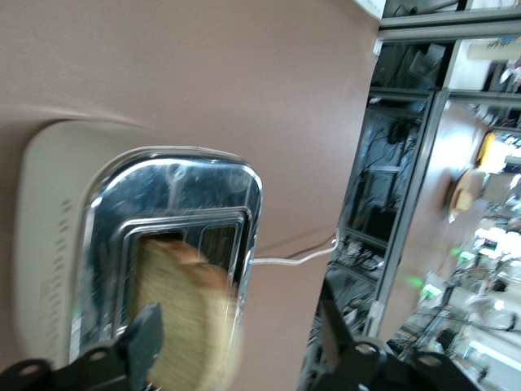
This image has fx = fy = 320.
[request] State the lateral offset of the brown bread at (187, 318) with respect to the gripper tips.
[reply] Left by 3.6 cm.
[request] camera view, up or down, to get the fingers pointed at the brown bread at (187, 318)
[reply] Down.
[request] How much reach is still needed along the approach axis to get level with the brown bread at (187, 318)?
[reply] About 3.3 cm.
